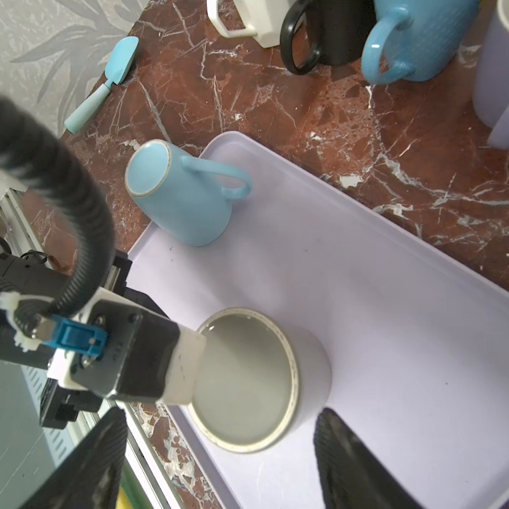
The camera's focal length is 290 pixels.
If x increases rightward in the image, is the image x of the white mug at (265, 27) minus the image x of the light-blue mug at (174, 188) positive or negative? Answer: Positive
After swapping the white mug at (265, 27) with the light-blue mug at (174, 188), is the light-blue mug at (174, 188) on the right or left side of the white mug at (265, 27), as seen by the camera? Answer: Right
